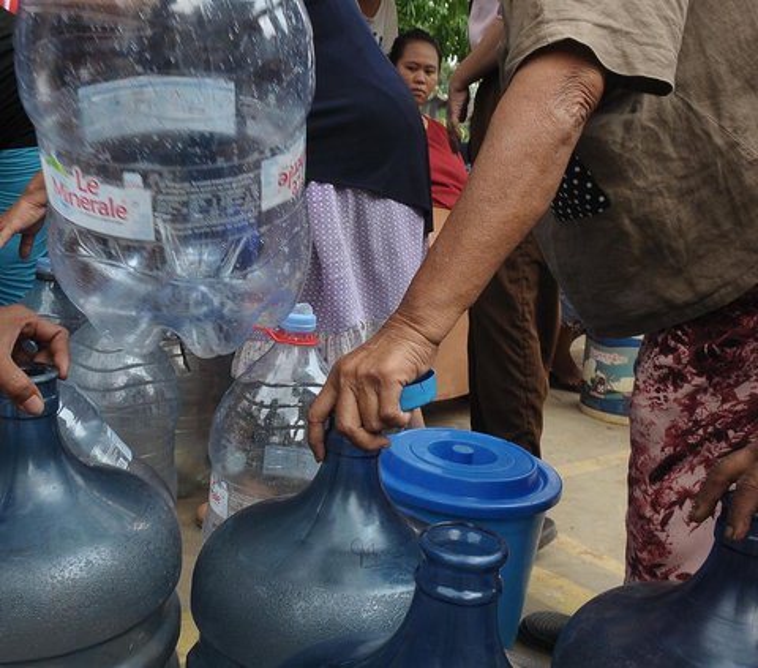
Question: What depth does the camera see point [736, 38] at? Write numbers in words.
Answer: five feet

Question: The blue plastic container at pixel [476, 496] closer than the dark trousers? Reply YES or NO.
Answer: YES

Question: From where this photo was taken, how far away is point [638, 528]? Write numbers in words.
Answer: six feet

